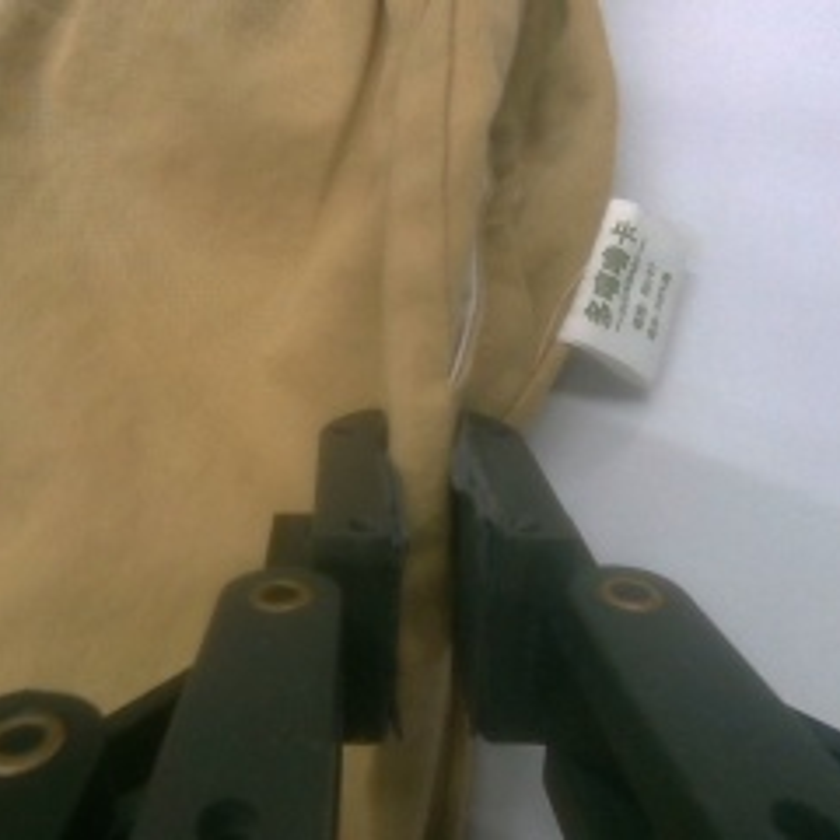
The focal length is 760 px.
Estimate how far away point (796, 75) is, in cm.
13.7
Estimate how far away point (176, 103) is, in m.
0.148
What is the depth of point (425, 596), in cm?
8.6
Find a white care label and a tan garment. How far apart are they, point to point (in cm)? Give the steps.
White care label: at (624, 288), depth ≈ 10.7 cm
Tan garment: at (78, 351), depth ≈ 13.5 cm
Offset in the image plane ≈ 8.7 cm
Depth offset = 13.5 - 10.7 = 2.8 cm
Straight-line distance = √(offset in the image plane² + depth offset²) = √(8.7² + 2.8²) = 9.1 cm
